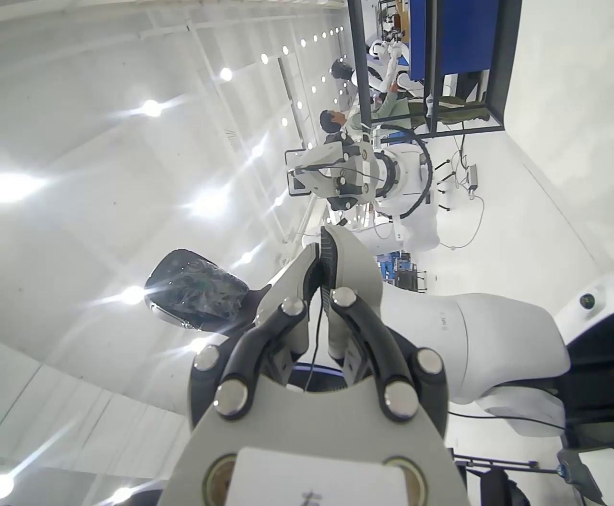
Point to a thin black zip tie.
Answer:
(318,329)

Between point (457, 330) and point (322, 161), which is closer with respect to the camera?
point (322, 161)

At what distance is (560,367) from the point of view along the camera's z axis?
371mm

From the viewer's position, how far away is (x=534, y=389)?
1.269ft

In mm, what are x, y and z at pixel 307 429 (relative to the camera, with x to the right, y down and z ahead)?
(-2, 45, 52)

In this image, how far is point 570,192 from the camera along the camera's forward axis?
350mm

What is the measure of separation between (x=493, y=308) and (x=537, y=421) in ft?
0.771

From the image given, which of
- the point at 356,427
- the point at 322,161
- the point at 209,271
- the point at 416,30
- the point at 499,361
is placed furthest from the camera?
the point at 416,30

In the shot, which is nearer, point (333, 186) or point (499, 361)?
point (333, 186)

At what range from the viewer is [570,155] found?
0.347 m

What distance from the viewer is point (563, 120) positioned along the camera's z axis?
1.168 feet

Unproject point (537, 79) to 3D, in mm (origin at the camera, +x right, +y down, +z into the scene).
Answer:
(432, -318, 414)

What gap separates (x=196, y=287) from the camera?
50.3 cm

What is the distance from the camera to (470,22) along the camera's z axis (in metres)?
1.224

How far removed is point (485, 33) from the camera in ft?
4.059

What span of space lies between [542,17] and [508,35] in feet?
3.214

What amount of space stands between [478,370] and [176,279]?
0.628 metres

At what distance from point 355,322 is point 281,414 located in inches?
1.39
